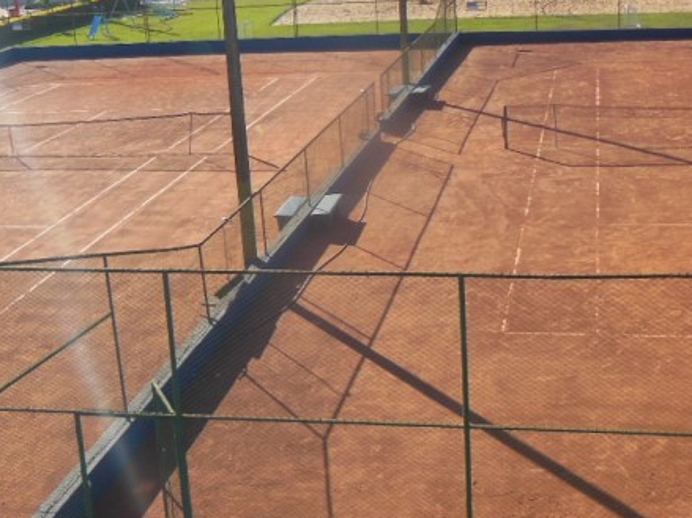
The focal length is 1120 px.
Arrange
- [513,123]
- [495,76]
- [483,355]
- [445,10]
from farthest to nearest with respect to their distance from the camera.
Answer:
1. [445,10]
2. [495,76]
3. [513,123]
4. [483,355]

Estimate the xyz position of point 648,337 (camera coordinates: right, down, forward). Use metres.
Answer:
(4.51, 1.16, 16.98)

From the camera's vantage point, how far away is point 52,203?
26112mm

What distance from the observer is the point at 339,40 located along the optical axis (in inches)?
1903

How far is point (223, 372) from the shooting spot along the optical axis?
16329 mm

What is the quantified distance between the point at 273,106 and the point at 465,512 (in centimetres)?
2605

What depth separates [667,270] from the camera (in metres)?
19.4

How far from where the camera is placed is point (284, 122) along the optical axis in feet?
113

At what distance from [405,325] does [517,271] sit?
10.4 ft

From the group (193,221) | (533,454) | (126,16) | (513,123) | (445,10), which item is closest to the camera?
(533,454)

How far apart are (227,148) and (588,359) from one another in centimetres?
1644

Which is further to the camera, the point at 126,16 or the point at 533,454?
the point at 126,16

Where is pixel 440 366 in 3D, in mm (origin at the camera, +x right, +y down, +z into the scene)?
(1365, 1539, 16470)

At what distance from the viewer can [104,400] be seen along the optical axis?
46.8 ft

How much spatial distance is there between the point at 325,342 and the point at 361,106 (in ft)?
49.3

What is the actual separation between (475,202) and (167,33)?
1313 inches

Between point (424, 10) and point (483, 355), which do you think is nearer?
point (483, 355)

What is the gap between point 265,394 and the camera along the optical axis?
1579 cm

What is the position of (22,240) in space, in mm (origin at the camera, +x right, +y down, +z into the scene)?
(-6724, -399, 23266)

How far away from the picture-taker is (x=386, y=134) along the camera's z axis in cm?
3100

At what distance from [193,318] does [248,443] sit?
341 centimetres

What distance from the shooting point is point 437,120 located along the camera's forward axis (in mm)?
32701
